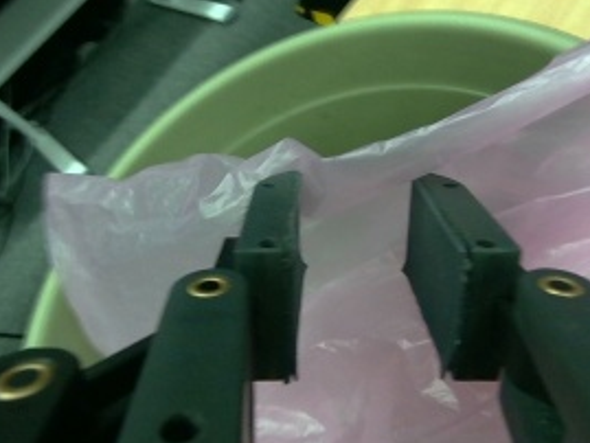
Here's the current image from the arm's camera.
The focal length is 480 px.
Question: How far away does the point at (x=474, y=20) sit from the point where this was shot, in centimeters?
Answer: Maybe 16.3 cm.

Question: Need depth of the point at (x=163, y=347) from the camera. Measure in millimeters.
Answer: Its depth is about 63 mm.

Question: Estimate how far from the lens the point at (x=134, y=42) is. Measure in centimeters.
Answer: Somewhere near 190.0 cm.

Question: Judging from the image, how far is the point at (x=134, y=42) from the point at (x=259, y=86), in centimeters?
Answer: Best guess: 191.9 cm.

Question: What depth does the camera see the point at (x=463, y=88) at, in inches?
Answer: Roughly 7.3 in.

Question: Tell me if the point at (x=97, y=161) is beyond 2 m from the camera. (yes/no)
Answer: no

